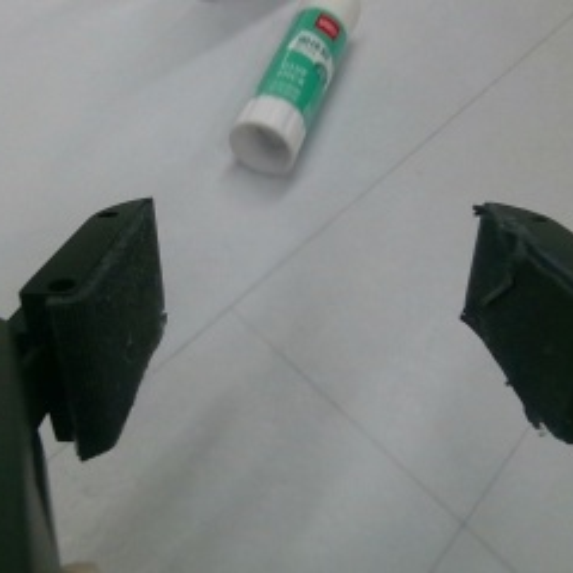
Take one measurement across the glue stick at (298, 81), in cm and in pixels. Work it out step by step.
Real size ≈ 2.4 cm
Edge pixels: (267, 68), (326, 94)
Size in the image = √((326 − 267)² + (94 − 68)²) = 64 px
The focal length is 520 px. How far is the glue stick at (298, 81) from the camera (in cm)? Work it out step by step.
Depth = focal length × real size / size in the image = 520 × 2.4 / 64 = 19.5 cm
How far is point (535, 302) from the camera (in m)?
0.088
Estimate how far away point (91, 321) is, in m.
0.075
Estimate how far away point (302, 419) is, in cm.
15.3
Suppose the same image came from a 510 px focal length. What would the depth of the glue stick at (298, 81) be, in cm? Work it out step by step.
Depth = focal length × real size / size in the image = 510 × 2.4 / 64 = 19.1 cm
